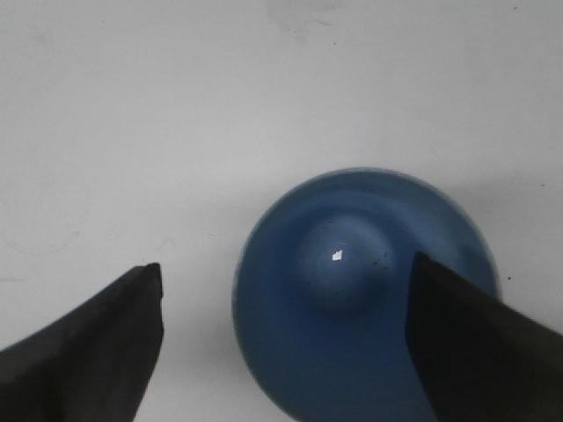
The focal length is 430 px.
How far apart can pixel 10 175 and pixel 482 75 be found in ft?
0.757

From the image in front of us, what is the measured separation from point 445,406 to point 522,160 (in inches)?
5.70

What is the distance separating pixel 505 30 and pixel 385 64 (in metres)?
0.059

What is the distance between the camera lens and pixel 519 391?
0.074 meters

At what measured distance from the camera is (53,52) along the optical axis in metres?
0.212

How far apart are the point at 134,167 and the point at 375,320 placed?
0.132 m

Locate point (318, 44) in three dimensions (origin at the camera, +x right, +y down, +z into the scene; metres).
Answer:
(0.018, -0.072, 0.211)

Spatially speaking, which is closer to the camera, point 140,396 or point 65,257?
point 140,396

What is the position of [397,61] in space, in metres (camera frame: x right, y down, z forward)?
(0.056, -0.063, 0.210)

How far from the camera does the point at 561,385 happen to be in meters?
0.065

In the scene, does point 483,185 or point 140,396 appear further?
point 483,185

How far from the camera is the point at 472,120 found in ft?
0.677

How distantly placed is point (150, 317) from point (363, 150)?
0.436 ft

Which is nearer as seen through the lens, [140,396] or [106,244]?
[140,396]

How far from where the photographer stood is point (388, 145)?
0.207 metres

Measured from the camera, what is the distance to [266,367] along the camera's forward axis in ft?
0.419

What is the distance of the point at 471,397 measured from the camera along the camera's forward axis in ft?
0.289

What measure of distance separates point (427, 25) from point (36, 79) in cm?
19.2

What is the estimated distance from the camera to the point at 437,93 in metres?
0.208

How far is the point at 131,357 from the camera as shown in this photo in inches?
3.79

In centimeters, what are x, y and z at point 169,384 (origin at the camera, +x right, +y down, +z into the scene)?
(-5.3, 9.0, 20.3)
